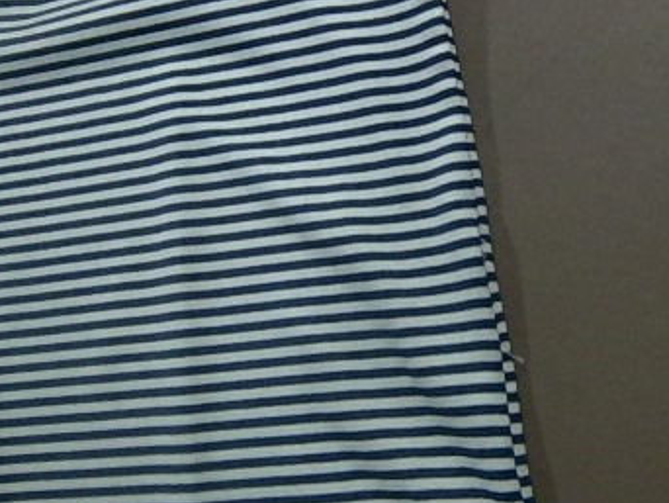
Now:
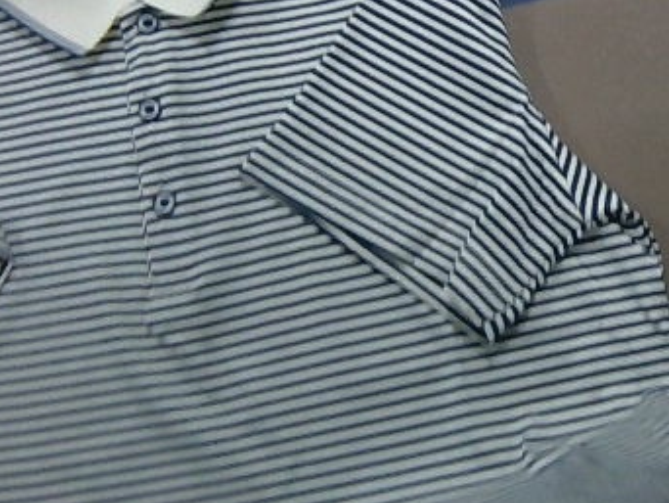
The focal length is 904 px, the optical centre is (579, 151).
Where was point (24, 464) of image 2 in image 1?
out of view
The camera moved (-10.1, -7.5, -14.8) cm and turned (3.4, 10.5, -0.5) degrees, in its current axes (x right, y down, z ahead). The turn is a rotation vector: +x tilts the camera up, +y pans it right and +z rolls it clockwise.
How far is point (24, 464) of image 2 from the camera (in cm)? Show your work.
Same point in image 1: out of view, so can't triangulate
Depth by eye ≈ 43.5 cm
